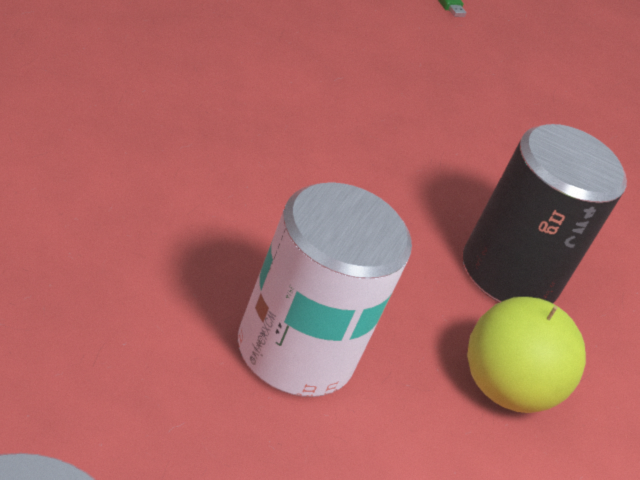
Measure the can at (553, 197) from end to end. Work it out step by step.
True span: about 12.6 cm
Opposite edges: (495, 300), (589, 135)
Apparent span = sqrt((589 - 495)^2 + (300 - 135)^2) = 190 px
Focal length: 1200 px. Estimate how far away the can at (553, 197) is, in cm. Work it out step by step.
Depth = focal length * true span / apparent span = 1200 * 12.6 / 190 = 79.6 cm
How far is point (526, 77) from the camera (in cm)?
104.8
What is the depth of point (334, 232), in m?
0.650
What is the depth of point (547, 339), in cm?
71.0
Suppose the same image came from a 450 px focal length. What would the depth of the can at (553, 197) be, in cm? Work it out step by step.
Depth = focal length * true span / apparent span = 450 * 12.6 / 190 = 29.8 cm
